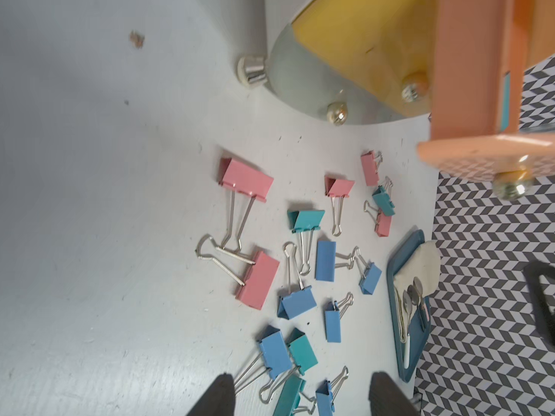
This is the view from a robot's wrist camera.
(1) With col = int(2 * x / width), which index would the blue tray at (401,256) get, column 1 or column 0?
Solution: Column 1.
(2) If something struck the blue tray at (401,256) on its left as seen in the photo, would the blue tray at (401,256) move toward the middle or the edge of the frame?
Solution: The edge.
